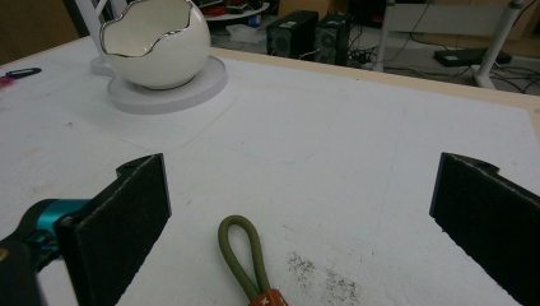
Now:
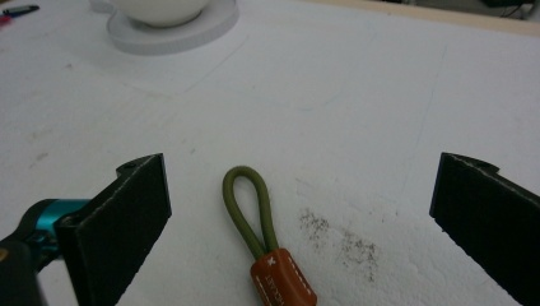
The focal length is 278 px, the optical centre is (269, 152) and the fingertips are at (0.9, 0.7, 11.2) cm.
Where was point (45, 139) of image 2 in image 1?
[45, 194]
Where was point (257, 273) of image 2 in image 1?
out of view
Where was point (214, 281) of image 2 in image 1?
out of view
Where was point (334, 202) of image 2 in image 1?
[318, 245]
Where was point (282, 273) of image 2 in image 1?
out of view
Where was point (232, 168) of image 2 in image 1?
[226, 217]
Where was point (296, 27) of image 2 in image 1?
[278, 90]
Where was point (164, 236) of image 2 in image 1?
[164, 284]
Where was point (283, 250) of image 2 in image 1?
[275, 291]
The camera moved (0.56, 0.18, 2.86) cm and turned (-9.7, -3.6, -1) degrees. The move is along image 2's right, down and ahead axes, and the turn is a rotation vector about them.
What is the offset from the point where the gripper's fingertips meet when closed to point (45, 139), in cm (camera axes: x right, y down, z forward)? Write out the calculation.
Match in image 1: (45, 194)
Lens distortion: small
With the camera's turn undone = (45, 194) rotated by (9.7, 3.6, 1) degrees = (74, 142)
Shift in x = 74 − 45 = 29 px
Pixels from centre = 74 − 269 = -195 px
Depth = (focal length × move right − pixels from centre × move ahead) / shift = (278 × 0.56 − (-195) × 2.86) / 29 = (155.68 − (-557.7)) / 29 = 713.38 / 29 = 24.6 cm
Right of the camera ≈ -20.1 cm
Down from the camera ≈ -1.2 cm
From the fingertips = (right, down, depth) − fingertips = (-20.1, -1.2, 24.6) − (0.9, 0.7, 11.2) = (-21.0, -1.9, 13.4) cm
Between the fingers? no
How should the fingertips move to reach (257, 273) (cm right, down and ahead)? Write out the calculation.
Match in image 1: out of view, so can't triangulate
Depth ≈ 14.4 cm
Right of the camera = (x − centre x) × depth / focal length = (257 − 269) × 14.4 / 278 = -0.6 cm
Down from the camera = (y − centre y) × depth / focal length = (273 − 152) × 14.4 / 278 = 6.3 cm
From the fingertips = (right, down, depth) − fingertips = (-0.6, 6.3, 14.4) − (0.9, 0.7, 11.2) = (-1.5, 5.6, 3.2) cm
Between the fingers? no
